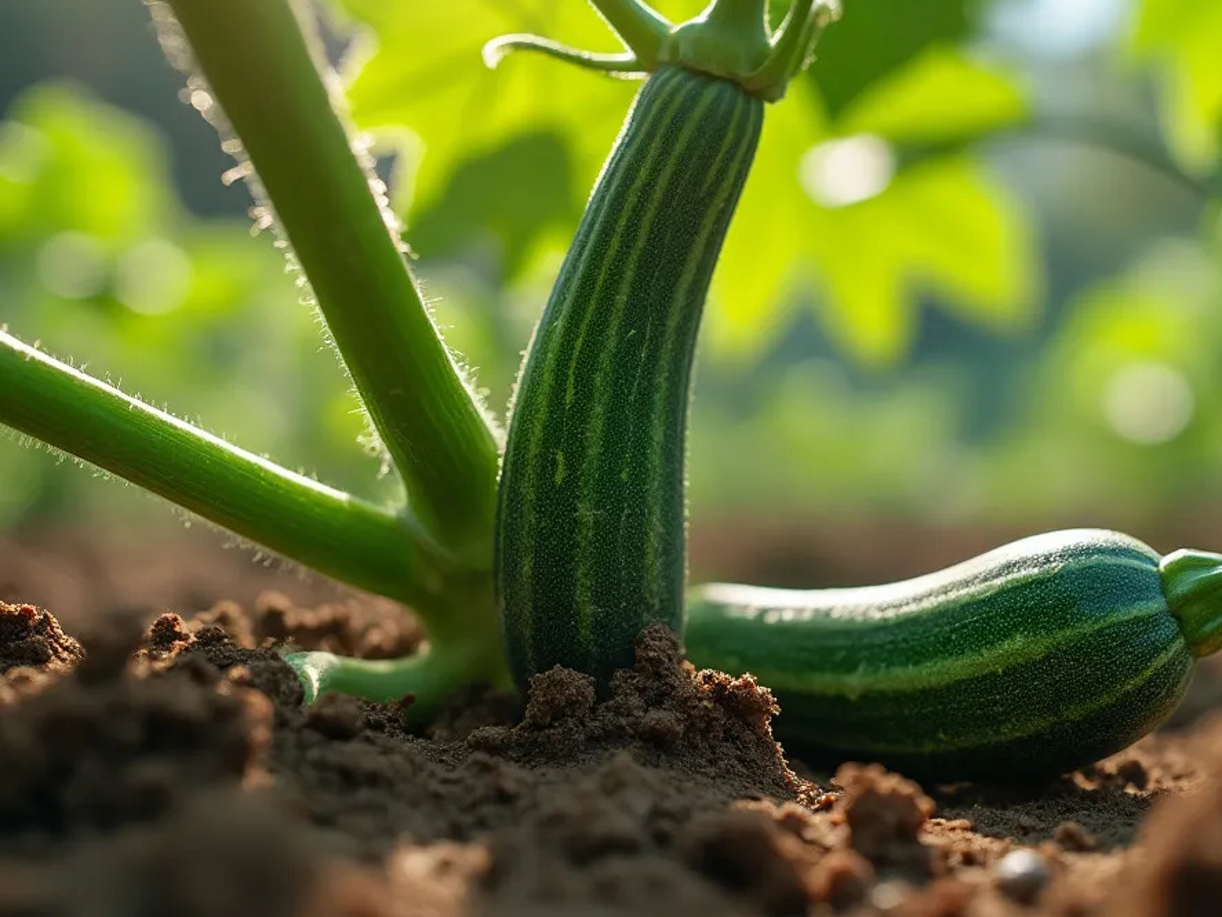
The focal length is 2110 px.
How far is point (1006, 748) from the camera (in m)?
0.58
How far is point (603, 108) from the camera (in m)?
0.73
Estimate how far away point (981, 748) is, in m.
0.58
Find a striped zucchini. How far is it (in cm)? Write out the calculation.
Position in the image: (621, 388)
Edge pixels: (556, 665), (691, 71)
Apparent size = √((691 − 556)² + (665 − 71)²) = 609 px
Real size ≈ 15.8 cm
Depth = focal length × real size ÷ apparent size = 2110 × 15.8 ÷ 609 = 54.7 cm
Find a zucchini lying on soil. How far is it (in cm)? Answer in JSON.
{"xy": [984, 651], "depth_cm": 57.9}
